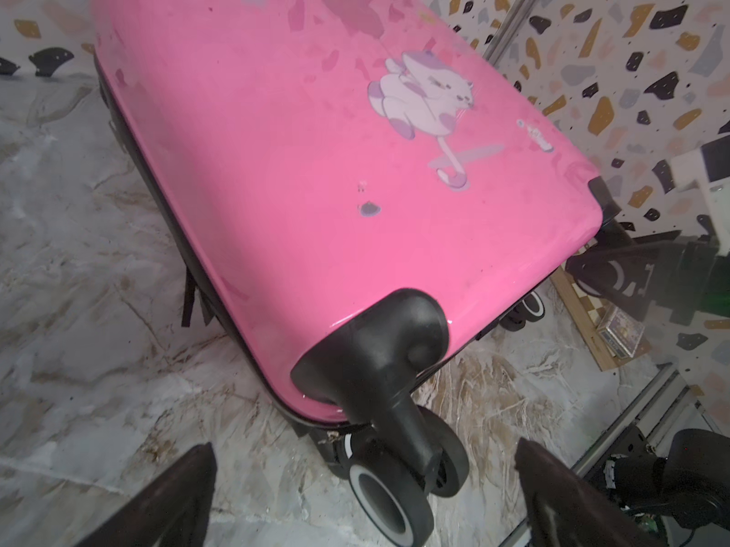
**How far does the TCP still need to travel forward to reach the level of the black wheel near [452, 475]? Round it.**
4 cm

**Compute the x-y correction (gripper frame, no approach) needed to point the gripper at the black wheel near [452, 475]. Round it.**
right by 5 cm and down by 7 cm

